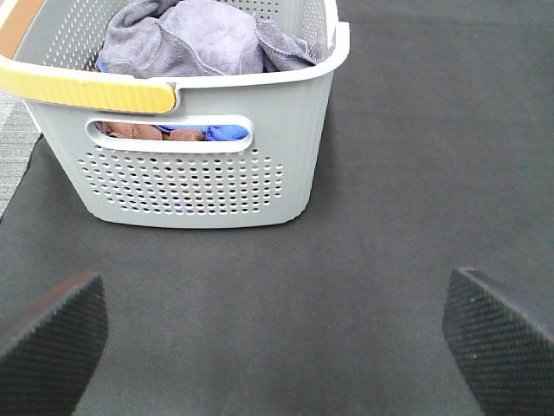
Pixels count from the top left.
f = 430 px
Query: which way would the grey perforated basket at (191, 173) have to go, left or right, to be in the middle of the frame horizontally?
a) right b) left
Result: a
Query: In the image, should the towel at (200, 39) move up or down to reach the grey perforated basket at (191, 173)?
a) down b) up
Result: a
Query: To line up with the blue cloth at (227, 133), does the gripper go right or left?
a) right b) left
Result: b
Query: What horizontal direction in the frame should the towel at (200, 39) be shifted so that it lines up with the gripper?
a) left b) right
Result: b
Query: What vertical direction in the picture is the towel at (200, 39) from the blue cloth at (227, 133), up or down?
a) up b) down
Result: a
